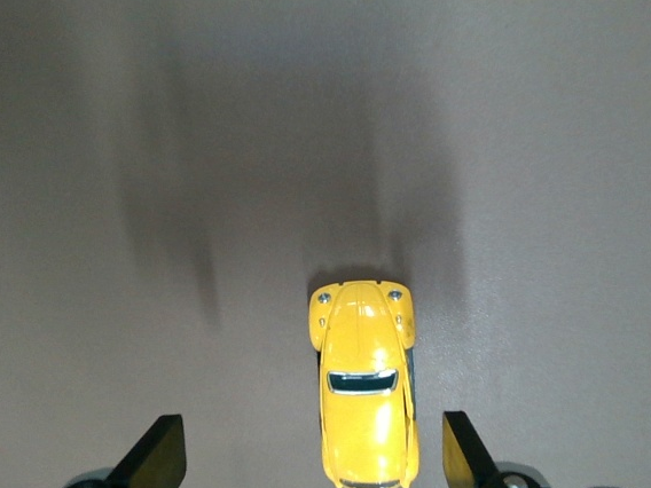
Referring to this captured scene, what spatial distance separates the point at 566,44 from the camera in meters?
0.182

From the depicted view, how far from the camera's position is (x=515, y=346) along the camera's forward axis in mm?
204

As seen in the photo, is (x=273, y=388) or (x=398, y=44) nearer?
(x=398, y=44)

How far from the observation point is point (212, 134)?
207 millimetres

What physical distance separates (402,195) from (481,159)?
0.124 ft

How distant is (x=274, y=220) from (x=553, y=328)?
0.139 m

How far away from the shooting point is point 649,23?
17.6 centimetres

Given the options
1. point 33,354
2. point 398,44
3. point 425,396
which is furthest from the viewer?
point 33,354

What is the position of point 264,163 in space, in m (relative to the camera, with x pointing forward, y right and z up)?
(0.206, -0.028, 0.037)

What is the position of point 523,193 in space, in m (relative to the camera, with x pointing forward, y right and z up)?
(0.194, 0.088, 0.023)

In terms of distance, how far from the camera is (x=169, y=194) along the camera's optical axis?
0.703ft

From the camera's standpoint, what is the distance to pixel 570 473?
208 millimetres

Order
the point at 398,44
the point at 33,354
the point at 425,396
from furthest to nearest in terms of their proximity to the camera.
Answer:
the point at 33,354
the point at 425,396
the point at 398,44

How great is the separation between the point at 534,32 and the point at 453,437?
16.3 centimetres

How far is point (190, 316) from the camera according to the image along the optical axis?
0.222m

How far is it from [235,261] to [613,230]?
17.4cm

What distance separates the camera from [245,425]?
226 millimetres

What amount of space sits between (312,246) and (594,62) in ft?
0.473

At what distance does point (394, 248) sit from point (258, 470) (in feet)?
0.447

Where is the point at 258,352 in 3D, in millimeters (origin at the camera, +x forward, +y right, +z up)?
(220, -33, -54)

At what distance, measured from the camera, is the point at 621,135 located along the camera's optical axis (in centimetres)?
18.4
